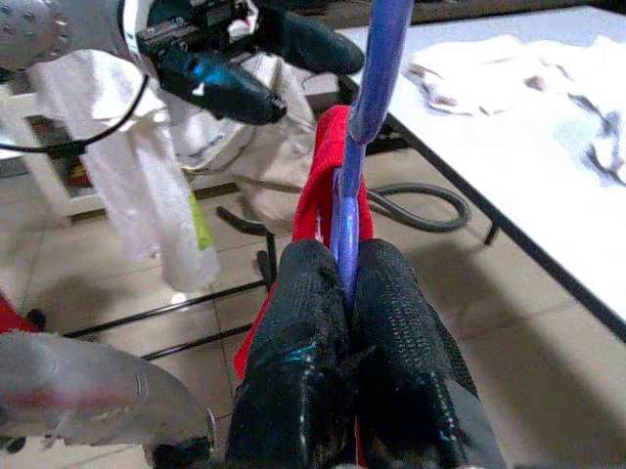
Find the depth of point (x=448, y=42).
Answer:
approximately 0.68 metres
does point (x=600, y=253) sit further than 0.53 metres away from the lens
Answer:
nope
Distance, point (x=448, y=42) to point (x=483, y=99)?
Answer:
approximately 0.22 metres
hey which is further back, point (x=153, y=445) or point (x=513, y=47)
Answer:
point (x=513, y=47)
